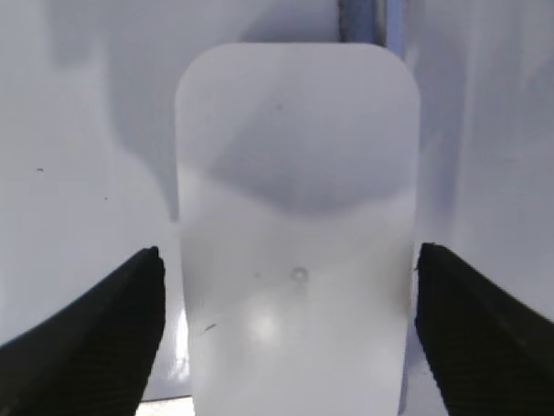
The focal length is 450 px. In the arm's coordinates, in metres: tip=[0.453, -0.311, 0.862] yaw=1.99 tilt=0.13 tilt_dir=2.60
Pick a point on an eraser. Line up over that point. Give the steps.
Eraser: at (296, 214)
Where the gripper would land: (290, 273)
Gap right in the image ≈ 0.002 m
Gap up in the image ≈ 0.017 m
Image right, in the arm's axes = (cos(yaw), sin(yaw)) = (cos(1.99), sin(1.99)) = (-0.407, 0.913)
Image up, in the arm's axes = (-sin(yaw), cos(yaw)) = (-0.913, -0.407)
Move = gap right × image right + gap up × image up = 0.002 × (-0.407, 0.913) + 0.017 × (-0.913, -0.407) = (-0.016, -0.005) m
Goal = tip + move = (0.453, -0.311) + (-0.016, -0.005) = (0.437, -0.316) m
Length of the move = √((-0.016)² + (-0.005)²) = 0.017 m
Lined up before moving (within 0.02 m)? 0.017 < 0.02, so yes
